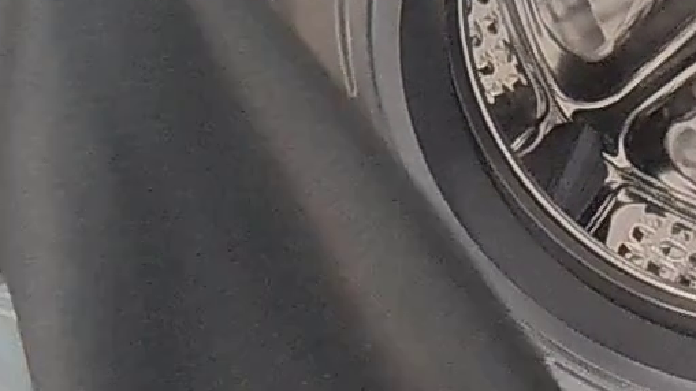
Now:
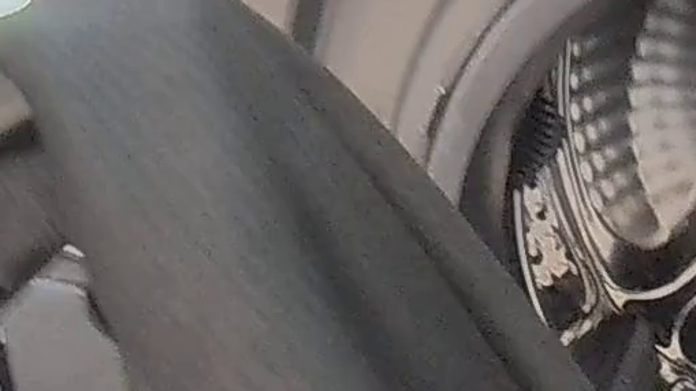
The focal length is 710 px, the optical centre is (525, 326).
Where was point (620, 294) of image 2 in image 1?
[567, 104]
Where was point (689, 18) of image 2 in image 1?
out of view
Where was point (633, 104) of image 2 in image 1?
out of view
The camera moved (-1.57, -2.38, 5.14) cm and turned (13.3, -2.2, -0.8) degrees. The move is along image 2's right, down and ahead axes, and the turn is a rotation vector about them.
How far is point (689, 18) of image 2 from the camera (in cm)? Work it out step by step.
Match in image 1: out of view, so can't triangulate
Depth ≈ 48.1 cm
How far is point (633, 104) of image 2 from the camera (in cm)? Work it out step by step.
Match in image 1: out of view, so can't triangulate
Depth ≈ 53.8 cm
